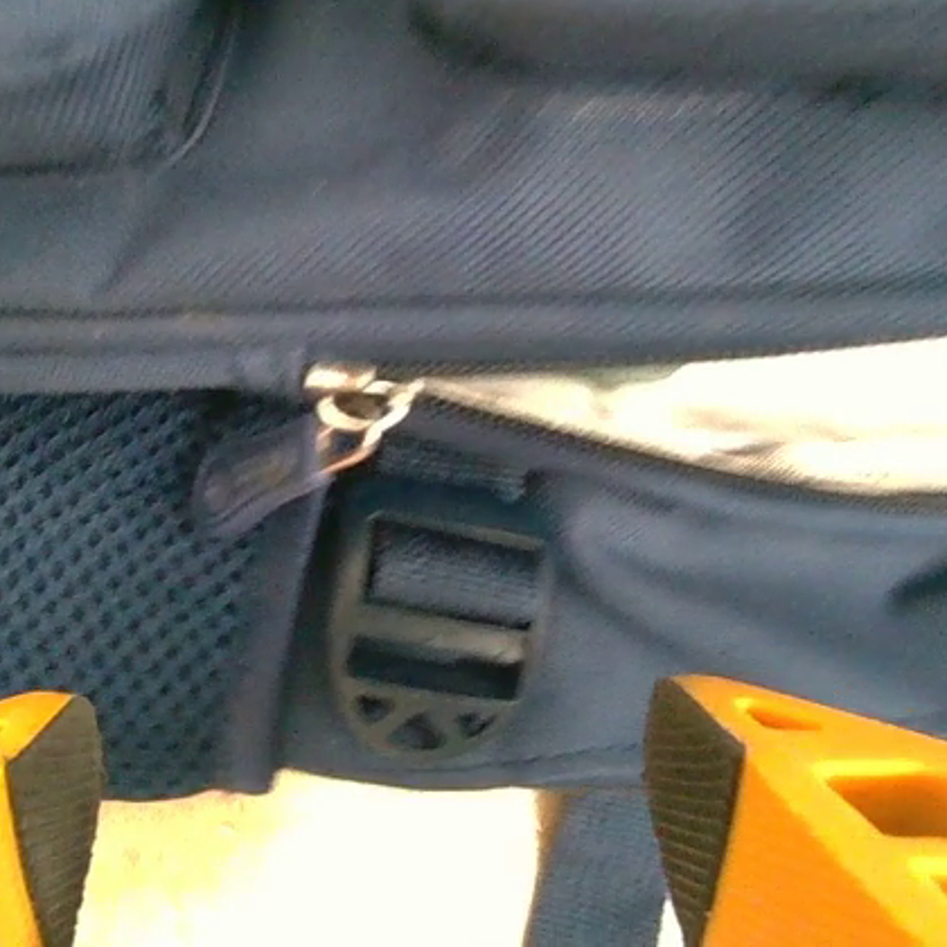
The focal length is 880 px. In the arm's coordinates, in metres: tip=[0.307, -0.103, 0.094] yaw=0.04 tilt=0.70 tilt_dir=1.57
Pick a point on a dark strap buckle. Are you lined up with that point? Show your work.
Dark strap buckle: at (434, 621)
Where the gripper would land, going straight down: (353, 689)
Offset right in the image ≈ 0.012 m
Offset up in the image ≈ 0.011 m
Image right, in the arm's axes = (cos(yaw), sin(yaw)) = (cos(0.04), sin(0.04)) = (0.999, 0.040)
Image up, in the arm's axes = (-sin(yaw), cos(yaw)) = (-0.040, 0.999)
Move = offset right · image right + offset up · image up = 0.012 · (0.999, 0.040) + 0.011 · (-0.040, 0.999) = (0.012, 0.011) m
Goal = tip + move = (0.307, -0.103) + (0.012, 0.011) = (0.319, -0.092) m
Length of the move = √(0.012² + 0.011²) = 0.016 m
Lined up (within 0.02 m)? 0.016 < 0.02, so yes
